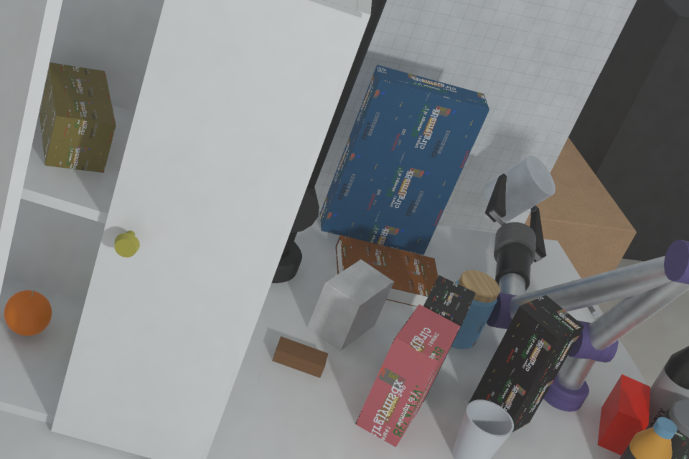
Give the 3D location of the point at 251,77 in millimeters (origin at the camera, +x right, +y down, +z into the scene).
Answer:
(-93, -152, 1169)

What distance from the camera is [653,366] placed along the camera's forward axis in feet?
11.329

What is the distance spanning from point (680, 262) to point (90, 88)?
0.793 m

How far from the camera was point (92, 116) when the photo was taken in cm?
130.6

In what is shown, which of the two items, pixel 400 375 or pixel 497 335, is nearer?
pixel 400 375

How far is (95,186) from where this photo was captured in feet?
4.321

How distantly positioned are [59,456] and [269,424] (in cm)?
29.6

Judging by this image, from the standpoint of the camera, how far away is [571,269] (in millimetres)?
2184

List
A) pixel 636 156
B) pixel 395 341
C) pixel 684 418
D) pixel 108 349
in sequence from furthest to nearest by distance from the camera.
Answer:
pixel 636 156 → pixel 684 418 → pixel 395 341 → pixel 108 349

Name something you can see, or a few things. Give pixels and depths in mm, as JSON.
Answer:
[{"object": "book", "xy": [393, 265], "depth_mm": 1952}, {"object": "mug", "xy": [524, 186], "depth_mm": 2075}]

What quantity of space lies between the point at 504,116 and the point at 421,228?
33.1cm

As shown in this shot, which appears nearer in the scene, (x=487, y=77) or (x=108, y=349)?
(x=108, y=349)

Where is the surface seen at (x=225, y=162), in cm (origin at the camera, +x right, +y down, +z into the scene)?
(-12.5, -7.0, 122.3)

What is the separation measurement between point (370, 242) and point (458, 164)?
211mm

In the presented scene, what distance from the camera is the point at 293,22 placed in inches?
44.66

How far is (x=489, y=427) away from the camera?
165.8 centimetres

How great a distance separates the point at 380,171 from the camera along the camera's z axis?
1.951 metres

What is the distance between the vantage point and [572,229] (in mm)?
3205
